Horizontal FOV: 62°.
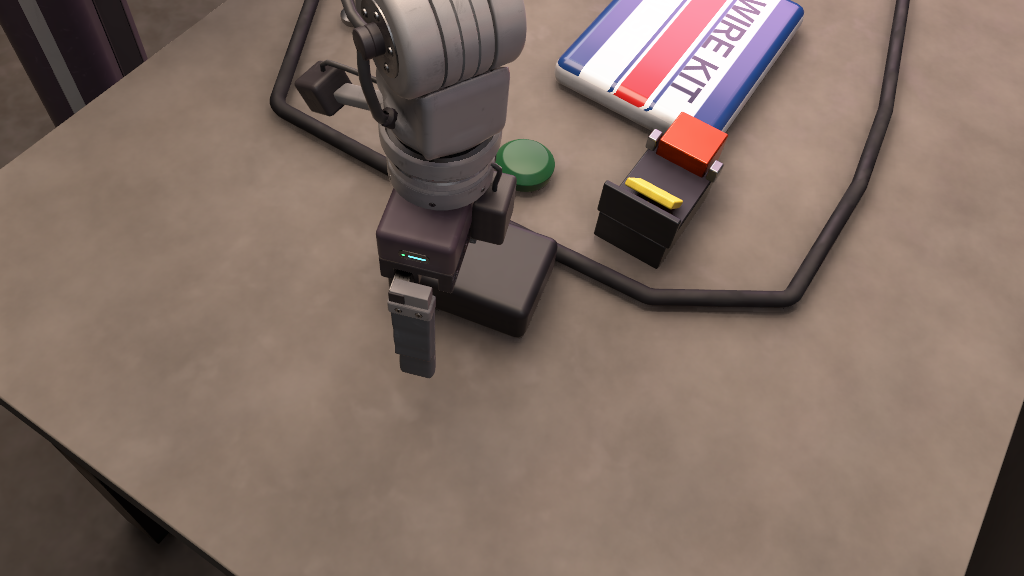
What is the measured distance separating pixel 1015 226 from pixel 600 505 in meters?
0.534

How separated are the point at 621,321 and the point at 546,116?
0.829ft

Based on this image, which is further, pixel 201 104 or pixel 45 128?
pixel 45 128

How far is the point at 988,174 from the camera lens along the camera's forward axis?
906 mm

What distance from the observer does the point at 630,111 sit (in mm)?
886

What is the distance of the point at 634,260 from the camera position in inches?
31.90

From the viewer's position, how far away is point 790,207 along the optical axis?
2.822 ft

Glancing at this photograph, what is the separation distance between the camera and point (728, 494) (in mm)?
694

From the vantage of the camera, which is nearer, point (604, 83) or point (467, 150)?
point (467, 150)

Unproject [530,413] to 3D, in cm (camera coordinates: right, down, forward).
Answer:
(1.5, 10.5, 71.8)

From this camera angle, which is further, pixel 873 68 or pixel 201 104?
pixel 873 68

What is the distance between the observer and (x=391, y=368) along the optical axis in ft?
2.395

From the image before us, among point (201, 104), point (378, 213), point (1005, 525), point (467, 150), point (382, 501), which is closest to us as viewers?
point (467, 150)

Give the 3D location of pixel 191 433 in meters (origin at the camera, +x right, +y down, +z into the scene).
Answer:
(-0.256, 0.116, 0.685)

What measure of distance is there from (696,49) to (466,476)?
0.525 meters

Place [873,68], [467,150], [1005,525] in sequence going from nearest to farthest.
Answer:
[467,150], [873,68], [1005,525]

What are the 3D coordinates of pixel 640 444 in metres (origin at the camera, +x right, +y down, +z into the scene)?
(0.106, 0.130, 0.711)

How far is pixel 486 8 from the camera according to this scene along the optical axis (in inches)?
15.57

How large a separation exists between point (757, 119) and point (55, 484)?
1195 mm

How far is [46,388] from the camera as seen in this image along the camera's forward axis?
2.283ft

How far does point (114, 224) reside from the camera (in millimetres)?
785

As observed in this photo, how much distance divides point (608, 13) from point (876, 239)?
371mm

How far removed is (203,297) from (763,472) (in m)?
0.500
